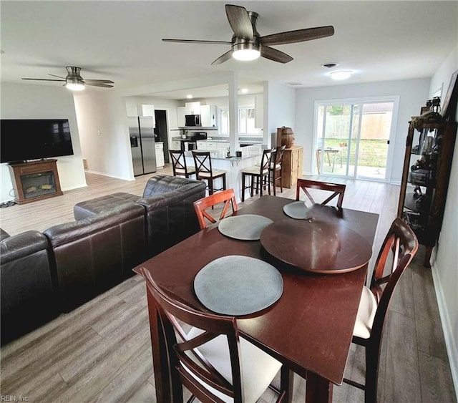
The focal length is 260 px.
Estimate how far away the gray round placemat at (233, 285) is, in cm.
115.3
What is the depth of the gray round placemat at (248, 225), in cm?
179.2
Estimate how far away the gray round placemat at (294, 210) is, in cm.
205.7
